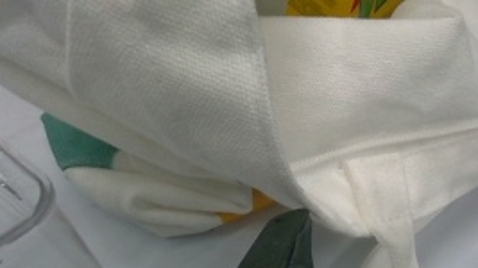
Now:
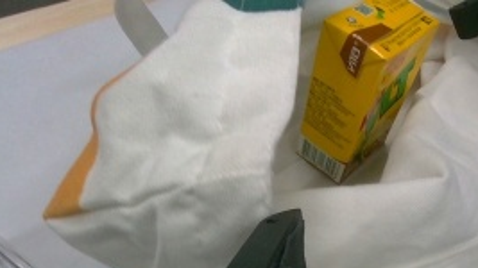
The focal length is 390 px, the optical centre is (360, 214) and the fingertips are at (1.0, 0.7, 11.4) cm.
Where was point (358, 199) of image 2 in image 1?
[349, 30]
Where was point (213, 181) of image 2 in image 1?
out of view
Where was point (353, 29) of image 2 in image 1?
out of view
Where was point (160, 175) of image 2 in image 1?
out of view
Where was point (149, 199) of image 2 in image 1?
out of view
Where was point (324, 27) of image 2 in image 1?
out of view
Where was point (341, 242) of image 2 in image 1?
[322, 82]
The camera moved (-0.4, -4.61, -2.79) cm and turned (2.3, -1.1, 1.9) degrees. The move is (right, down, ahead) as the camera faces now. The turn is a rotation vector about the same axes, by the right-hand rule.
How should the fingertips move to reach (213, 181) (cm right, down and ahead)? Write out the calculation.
In image 1: out of view, so can't triangulate
Depth by eye: about 11.6 cm
Right of the camera = (x - centre x) * depth / focal length = (213 - 360) * 11.6 / 390 = -4.4 cm
Down from the camera = (y - centre y) * depth / focal length = (181 - 214) * 11.6 / 390 = -1.0 cm
From the fingertips = (right, down, depth) - fingertips = (-4.4, -1.0, 11.6) - (1.0, 0.7, 11.4) = (-5.4, -1.7, 0.2) cm
Would the fingertips close on that exact spot? no
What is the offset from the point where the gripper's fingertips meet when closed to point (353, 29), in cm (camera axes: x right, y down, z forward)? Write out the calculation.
In image 1: out of view, so can't triangulate
Depth by eye: about 20.1 cm
Right of the camera = (x - centre x) * depth / focal length = (353 - 360) * 20.1 / 390 = -0.4 cm
Down from the camera = (y - centre y) * depth / focal length = (29 - 214) * 20.1 / 390 = -9.5 cm
From the fingertips = (right, down, depth) - fingertips = (-0.4, -9.5, 20.1) - (1.0, 0.7, 11.4) = (-1.4, -10.2, 8.7) cm
Would the fingertips close on that exact spot? no
